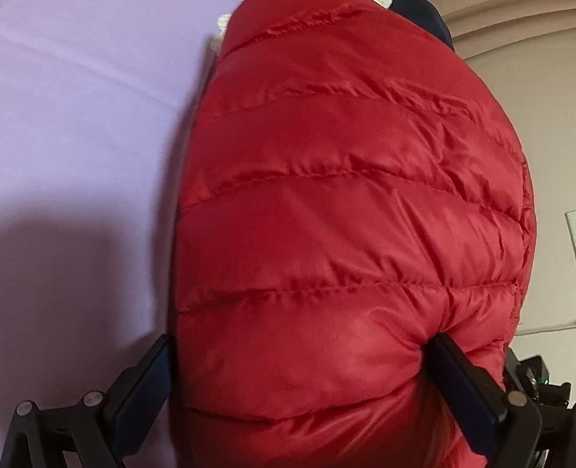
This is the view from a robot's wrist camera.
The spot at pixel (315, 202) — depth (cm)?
9.0 centimeters

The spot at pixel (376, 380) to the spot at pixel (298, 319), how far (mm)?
32 millimeters

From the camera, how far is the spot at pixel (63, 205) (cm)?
8.6 centimeters

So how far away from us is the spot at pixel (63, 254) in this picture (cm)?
8.5 centimeters

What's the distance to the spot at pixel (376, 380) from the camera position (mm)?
79 millimeters

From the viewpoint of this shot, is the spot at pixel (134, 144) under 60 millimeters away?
No

